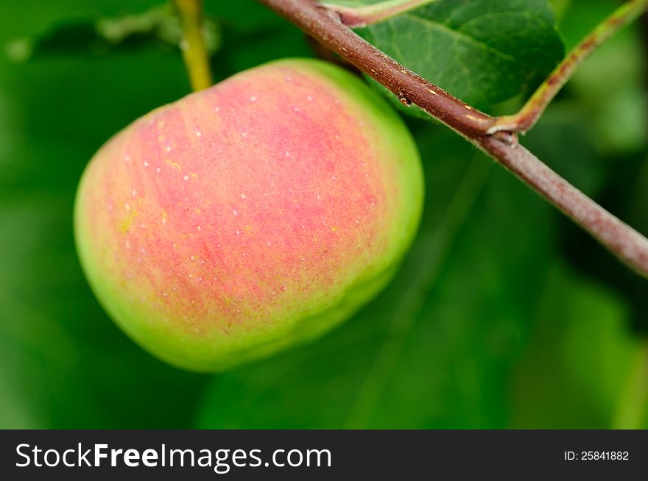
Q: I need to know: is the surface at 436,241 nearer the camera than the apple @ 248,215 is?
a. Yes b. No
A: b.
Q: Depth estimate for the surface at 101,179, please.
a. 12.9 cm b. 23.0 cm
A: b.
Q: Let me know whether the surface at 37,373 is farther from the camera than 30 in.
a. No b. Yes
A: a.
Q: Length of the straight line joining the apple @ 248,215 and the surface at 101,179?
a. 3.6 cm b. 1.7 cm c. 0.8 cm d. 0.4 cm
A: a.
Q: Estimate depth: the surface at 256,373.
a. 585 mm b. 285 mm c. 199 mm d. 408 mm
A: b.
